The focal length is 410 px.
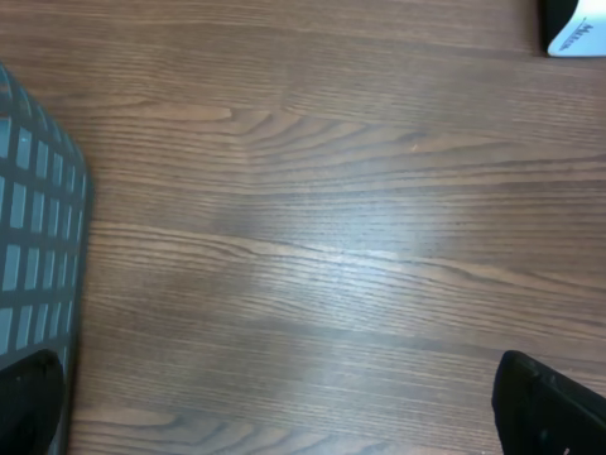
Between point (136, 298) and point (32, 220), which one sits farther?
point (136, 298)

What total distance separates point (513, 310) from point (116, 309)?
35.4 cm

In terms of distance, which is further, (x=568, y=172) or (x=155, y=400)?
(x=568, y=172)

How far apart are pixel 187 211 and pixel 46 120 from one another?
14.0cm

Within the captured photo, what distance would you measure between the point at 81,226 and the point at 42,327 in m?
0.093

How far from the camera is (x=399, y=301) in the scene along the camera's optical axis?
372 mm

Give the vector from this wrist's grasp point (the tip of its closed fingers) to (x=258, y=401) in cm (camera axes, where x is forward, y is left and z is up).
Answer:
(25.7, 3.1, -11.6)

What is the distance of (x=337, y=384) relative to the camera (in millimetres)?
359

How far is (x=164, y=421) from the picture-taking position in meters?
0.344

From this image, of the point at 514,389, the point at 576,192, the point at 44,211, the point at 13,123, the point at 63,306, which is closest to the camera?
the point at 514,389

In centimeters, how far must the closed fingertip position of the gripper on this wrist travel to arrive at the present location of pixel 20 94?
23.7

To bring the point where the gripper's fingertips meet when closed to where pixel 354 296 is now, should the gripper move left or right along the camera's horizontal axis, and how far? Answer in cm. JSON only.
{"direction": "right", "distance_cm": 5.3}

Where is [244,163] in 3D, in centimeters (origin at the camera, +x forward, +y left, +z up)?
(38.0, 5.5, 5.9)

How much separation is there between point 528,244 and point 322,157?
0.204 meters

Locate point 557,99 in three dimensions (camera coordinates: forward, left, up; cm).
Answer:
(41.0, -24.3, 12.3)

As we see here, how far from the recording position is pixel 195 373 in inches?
13.84

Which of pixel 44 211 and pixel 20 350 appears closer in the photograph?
pixel 20 350

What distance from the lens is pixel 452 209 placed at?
38.8 cm

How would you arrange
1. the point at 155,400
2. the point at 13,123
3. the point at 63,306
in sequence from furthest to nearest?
the point at 155,400 → the point at 63,306 → the point at 13,123

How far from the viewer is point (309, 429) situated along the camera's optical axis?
352mm

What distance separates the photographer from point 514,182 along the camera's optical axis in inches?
15.57

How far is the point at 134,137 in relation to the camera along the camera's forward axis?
37.6 centimetres

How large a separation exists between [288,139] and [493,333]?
253 mm

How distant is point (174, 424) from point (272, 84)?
0.321 m

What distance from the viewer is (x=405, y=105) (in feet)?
1.309

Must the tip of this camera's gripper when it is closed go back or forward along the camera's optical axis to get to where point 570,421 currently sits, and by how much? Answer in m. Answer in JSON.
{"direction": "back", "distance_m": 0.022}

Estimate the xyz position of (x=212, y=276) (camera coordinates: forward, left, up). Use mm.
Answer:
(364, 82, -44)
